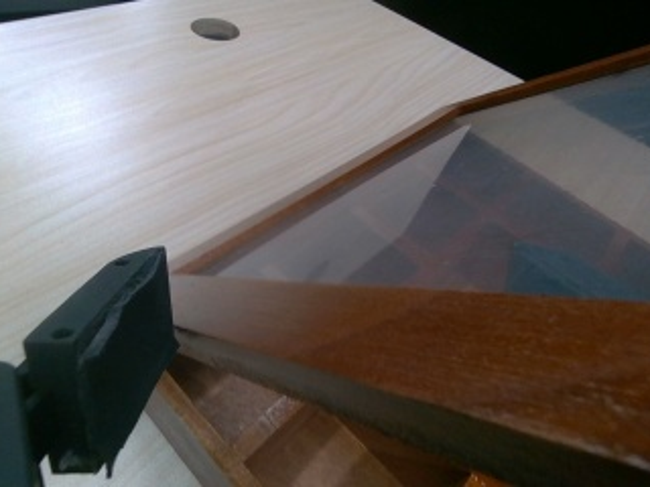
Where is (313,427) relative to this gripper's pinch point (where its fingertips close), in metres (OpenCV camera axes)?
(-0.007, 0.075, 0.083)

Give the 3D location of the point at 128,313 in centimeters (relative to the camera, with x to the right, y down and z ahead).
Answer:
(-3.4, 1.2, 7.4)

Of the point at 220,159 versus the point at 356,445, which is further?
the point at 220,159

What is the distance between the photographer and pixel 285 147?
0.337 meters

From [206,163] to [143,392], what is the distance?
0.248 m

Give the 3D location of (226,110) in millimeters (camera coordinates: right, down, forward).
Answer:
(-80, -107, 351)

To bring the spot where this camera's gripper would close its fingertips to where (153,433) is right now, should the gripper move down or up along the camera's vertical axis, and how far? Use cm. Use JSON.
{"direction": "down", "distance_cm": 7.5}

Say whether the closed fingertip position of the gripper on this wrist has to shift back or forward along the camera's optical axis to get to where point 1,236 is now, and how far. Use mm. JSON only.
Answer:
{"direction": "forward", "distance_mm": 115}

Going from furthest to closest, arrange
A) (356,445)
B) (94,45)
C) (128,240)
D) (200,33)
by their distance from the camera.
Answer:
(200,33) > (94,45) > (128,240) > (356,445)

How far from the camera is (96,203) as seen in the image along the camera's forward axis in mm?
260

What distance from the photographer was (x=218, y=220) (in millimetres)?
275

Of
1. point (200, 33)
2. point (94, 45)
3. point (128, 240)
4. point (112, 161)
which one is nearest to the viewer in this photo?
point (128, 240)

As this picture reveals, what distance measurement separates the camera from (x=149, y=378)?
80 millimetres

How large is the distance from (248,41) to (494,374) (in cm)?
45.1

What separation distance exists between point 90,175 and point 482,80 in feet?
1.359

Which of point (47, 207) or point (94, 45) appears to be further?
point (94, 45)

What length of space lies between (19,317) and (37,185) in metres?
0.094

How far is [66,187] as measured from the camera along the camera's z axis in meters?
0.262

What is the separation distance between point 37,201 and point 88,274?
0.065 metres

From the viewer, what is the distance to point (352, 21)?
523 millimetres

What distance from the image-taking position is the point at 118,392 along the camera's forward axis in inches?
2.79

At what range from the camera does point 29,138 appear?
0.282 meters

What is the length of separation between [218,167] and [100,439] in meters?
0.257

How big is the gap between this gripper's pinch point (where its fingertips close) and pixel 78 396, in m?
0.066

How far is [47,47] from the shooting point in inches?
13.94

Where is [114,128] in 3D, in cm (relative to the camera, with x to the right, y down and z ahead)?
(-15.2, -8.3, 30.7)
